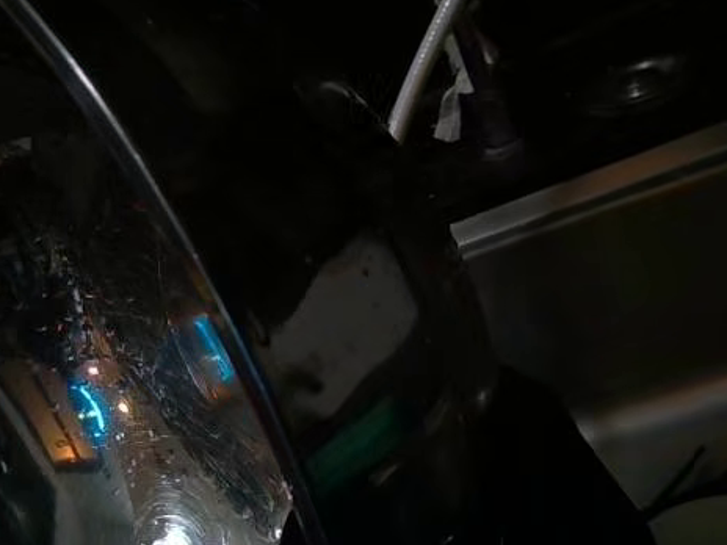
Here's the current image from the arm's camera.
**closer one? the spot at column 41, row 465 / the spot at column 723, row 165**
The spot at column 41, row 465

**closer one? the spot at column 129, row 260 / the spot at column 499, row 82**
The spot at column 129, row 260

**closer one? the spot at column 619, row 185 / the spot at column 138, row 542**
The spot at column 138, row 542

